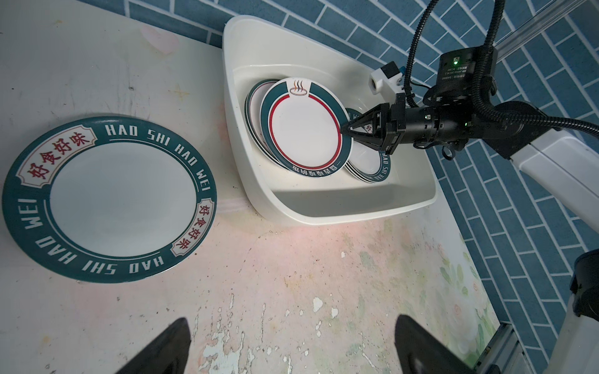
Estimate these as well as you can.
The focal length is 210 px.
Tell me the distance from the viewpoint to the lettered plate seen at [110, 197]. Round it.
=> 24 cm.
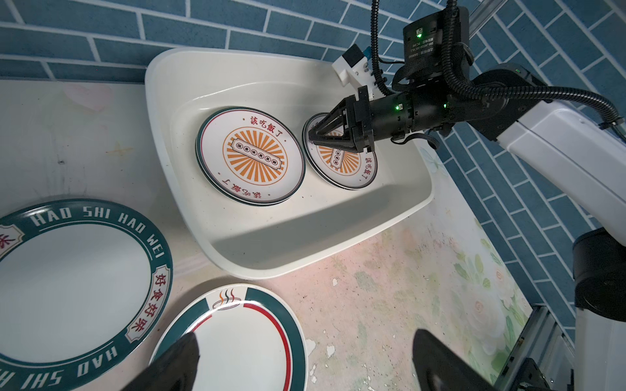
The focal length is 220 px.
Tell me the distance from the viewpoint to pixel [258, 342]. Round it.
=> 29 cm.
